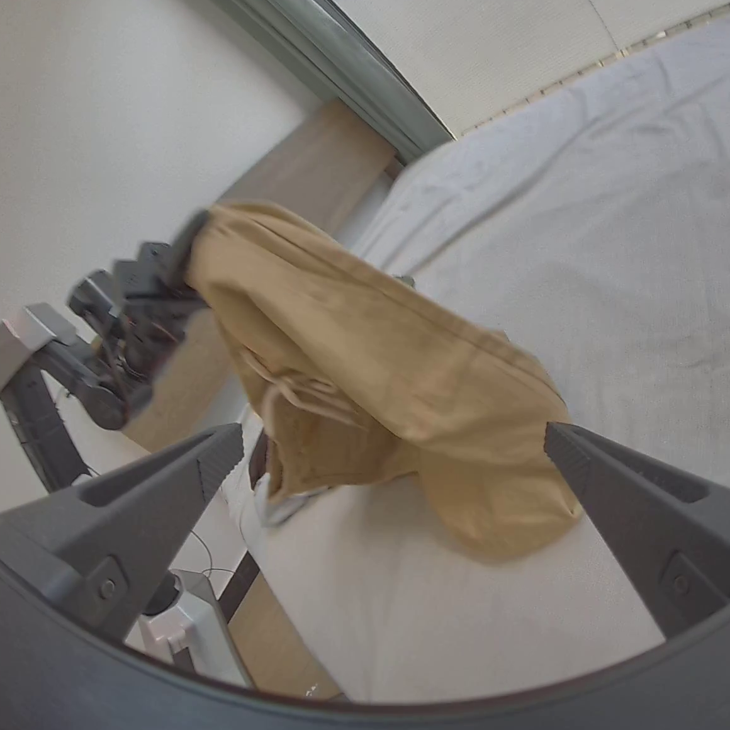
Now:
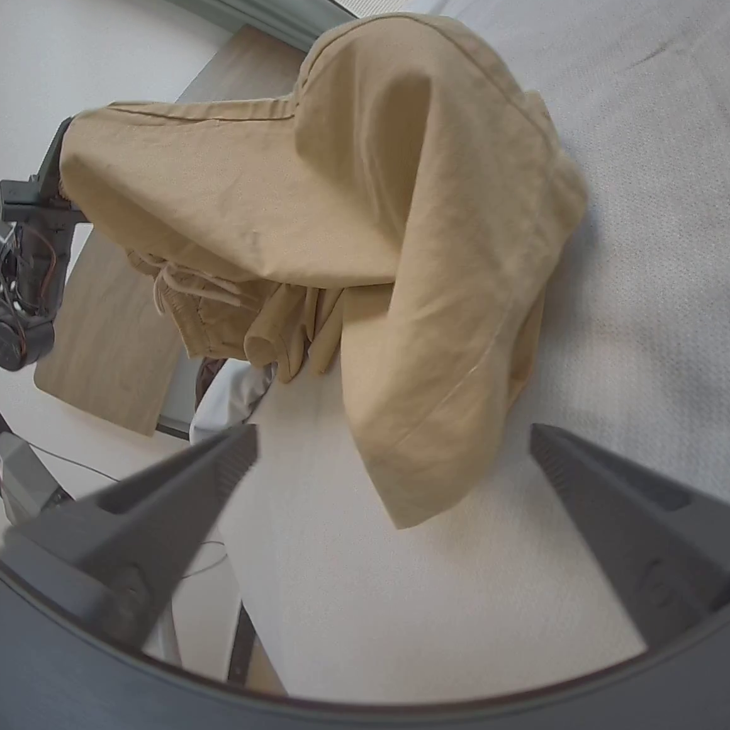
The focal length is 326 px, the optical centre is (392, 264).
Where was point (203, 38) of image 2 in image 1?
[295, 100]
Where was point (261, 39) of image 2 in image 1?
[347, 115]
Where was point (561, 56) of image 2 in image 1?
[640, 328]
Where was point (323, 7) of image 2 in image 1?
[410, 103]
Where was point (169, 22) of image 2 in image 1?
[266, 74]
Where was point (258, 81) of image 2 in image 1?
[337, 156]
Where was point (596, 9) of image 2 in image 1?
[670, 298]
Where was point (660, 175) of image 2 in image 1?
[670, 444]
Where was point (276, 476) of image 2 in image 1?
[371, 550]
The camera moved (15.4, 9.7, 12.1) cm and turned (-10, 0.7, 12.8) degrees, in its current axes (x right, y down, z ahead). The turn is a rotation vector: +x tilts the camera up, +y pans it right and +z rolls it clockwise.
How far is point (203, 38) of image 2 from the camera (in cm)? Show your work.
Match in image 1: (295, 100)
Lens distortion: too large to triangulate
Depth by eye: about 107.2 cm
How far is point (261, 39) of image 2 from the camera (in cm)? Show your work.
Match in image 1: (347, 115)
Lens distortion: too large to triangulate
Depth by eye: about 112.3 cm
